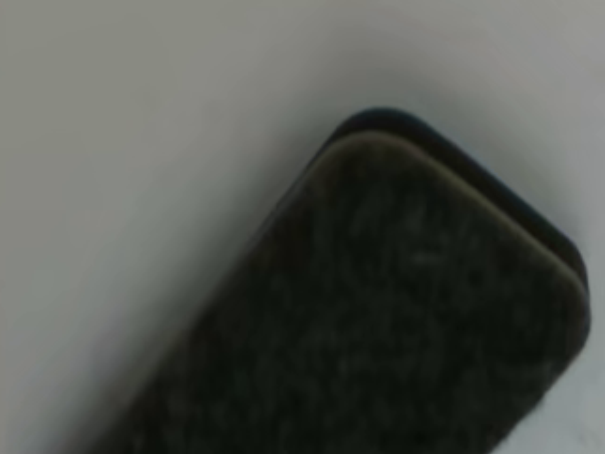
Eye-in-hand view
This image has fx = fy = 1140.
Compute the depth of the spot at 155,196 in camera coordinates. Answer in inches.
7.5 inches
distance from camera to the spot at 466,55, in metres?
0.175 metres
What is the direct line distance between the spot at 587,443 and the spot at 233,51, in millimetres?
87 millimetres
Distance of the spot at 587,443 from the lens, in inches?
7.5 inches
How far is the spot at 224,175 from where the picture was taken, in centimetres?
18.7 centimetres
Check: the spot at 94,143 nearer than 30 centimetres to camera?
yes
